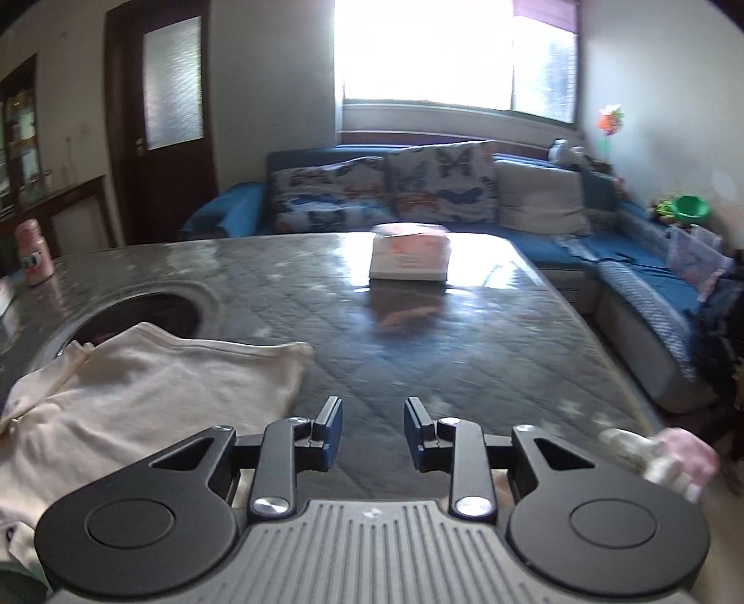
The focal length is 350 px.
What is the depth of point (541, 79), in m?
2.188
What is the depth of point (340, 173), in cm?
175.1
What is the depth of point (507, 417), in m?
0.278
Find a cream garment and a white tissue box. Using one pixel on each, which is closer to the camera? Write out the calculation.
Cream garment: pixel (112, 403), depth: about 27.4 cm
White tissue box: pixel (407, 250), depth: about 46.9 cm
Depths: 27.4 < 46.9
Closer: cream garment
